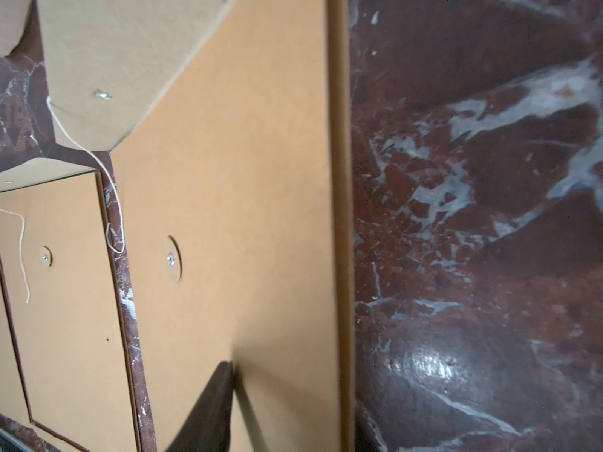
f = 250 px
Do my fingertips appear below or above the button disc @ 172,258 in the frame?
below

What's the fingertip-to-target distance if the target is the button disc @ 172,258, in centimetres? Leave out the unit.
8.6

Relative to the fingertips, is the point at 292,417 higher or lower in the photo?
lower

